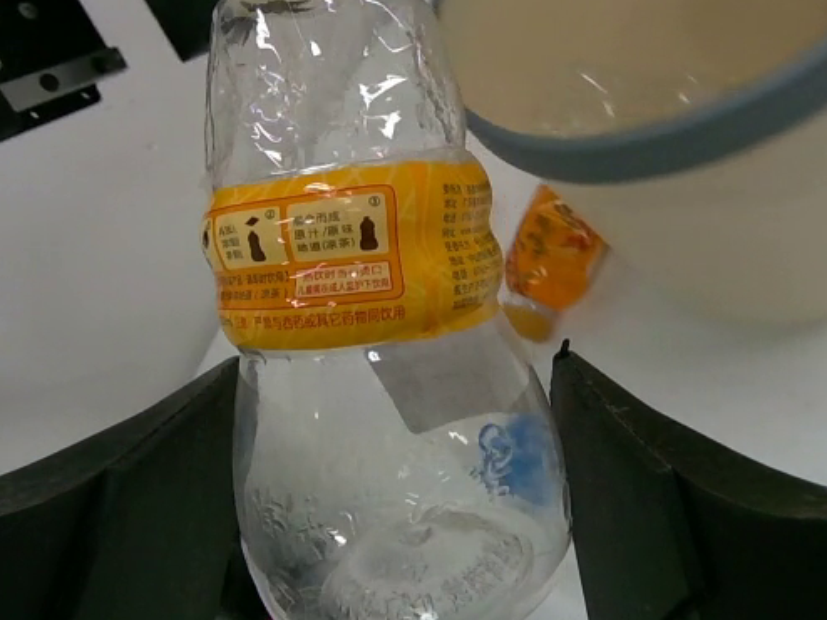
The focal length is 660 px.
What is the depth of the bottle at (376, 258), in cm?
11.7
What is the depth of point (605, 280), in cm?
50.7
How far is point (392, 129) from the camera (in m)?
0.109
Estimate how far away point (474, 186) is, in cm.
11.6
